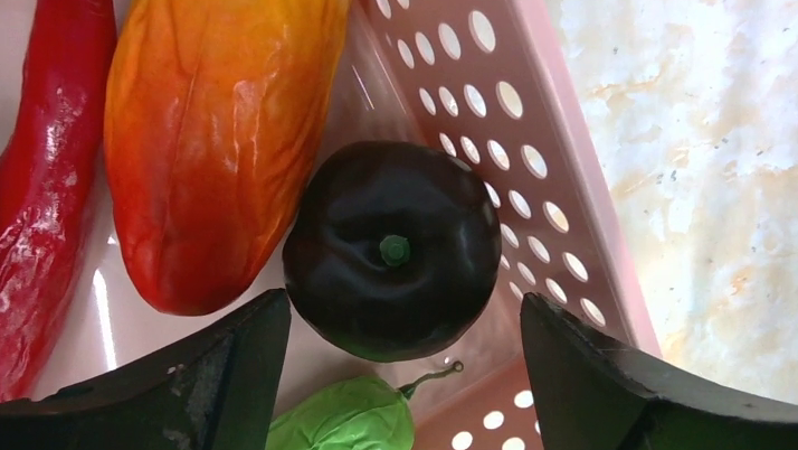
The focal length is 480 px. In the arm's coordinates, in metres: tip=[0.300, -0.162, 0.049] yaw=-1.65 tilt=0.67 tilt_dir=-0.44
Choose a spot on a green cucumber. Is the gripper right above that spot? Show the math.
Green cucumber: at (335, 447)
Spot straight below the gripper: (401, 305)
Gap right in the image ≈ -0.023 m
Gap up in the image ≈ -0.043 m
Image right, in the arm's axes = (cos(yaw), sin(yaw)) = (cos(-1.65), sin(-1.65)) = (-0.079, -0.997)
Image up, in the arm's axes = (-sin(yaw), cos(yaw)) = (0.997, -0.079)
Move = gap right * image right + gap up * image up = -0.023 * (-0.079, -0.997) + (-0.043) * (0.997, -0.079) = (-0.041, 0.026) m
New position = tip + move = (0.300, -0.162) + (-0.041, 0.026) = (0.259, -0.136) m
Distance to move = sqrt((-0.041)^2 + 0.026^2) = 0.049 m
Lined up (within 0.02 m)? 0.049 >= 0.02, so no
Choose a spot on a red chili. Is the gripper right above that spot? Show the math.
Red chili: at (13, 208)
Spot straight below the gripper: (401, 305)
Gap right in the image ≈ -0.099 m
Gap up in the image ≈ 0.034 m
Image right, in the arm's axes = (cos(yaw), sin(yaw)) = (cos(-1.65), sin(-1.65)) = (-0.079, -0.997)
Image up, in the arm's axes = (-sin(yaw), cos(yaw)) = (0.997, -0.079)
Move = gap right * image right + gap up * image up = -0.099 * (-0.079, -0.997) + 0.034 * (0.997, -0.079) = (0.042, 0.096) m
New position = tip + move = (0.300, -0.162) + (0.042, 0.096) = (0.342, -0.066) m
Distance to move = sqrt(0.042^2 + 0.096^2) = 0.105 m
Lined up (within 0.02 m)? 0.105 >= 0.02, so no
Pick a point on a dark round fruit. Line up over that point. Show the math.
Dark round fruit: at (393, 249)
Spot straight below the gripper: (401, 305)
Gap right in the image ≈ -0.009 m
Gap up in the image ≈ 0.025 m
Image right, in the arm's axes = (cos(yaw), sin(yaw)) = (cos(-1.65), sin(-1.65)) = (-0.079, -0.997)
Image up, in the arm's axes = (-sin(yaw), cos(yaw)) = (0.997, -0.079)
Move = gap right * image right + gap up * image up = -0.009 * (-0.079, -0.997) + 0.025 * (0.997, -0.079) = (0.026, 0.007) m
New position = tip + move = (0.300, -0.162) + (0.026, 0.007) = (0.326, -0.155) m
Distance to move = sqrt(0.026^2 + 0.007^2) = 0.027 m
Lined up already (within 0.02 m)? 0.027 >= 0.02, so no
